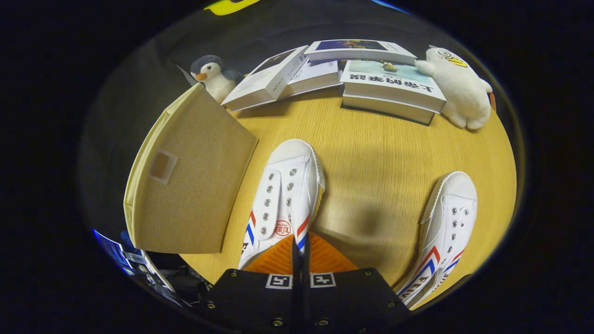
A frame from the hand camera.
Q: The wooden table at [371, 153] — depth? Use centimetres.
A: It's about 20.3 centimetres away.
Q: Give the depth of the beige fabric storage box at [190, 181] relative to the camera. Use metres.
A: Around 0.157 metres.
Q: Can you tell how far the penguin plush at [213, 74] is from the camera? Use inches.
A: It's roughly 10.6 inches from the lens.
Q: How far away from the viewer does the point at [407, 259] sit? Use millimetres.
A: Its depth is about 125 millimetres.
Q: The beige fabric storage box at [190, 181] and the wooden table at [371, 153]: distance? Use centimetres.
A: approx 25.1 centimetres
